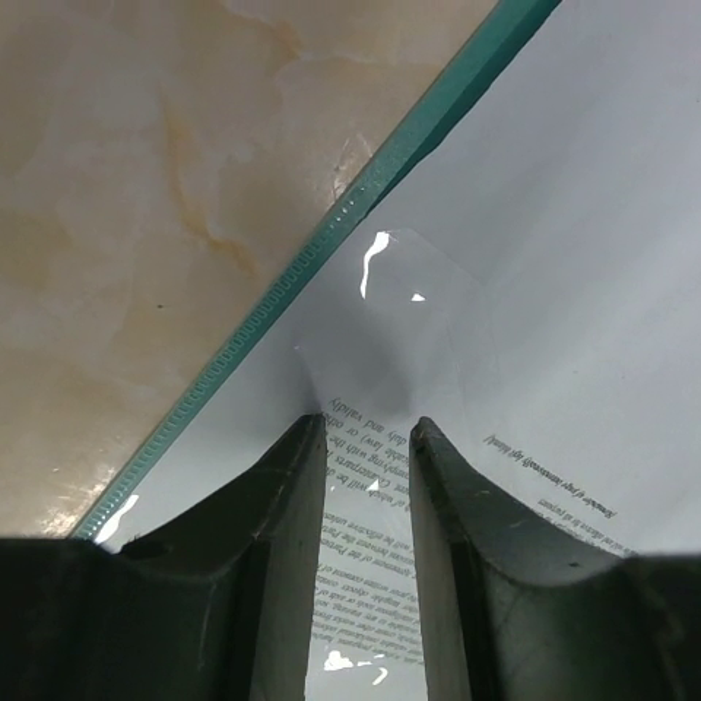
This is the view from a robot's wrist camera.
Relative to the jaws, the side-to-side position of the paper @ <649, 285> is 2.9 in right.
The camera sees the paper @ <649, 285> at a depth of 6.2 in.
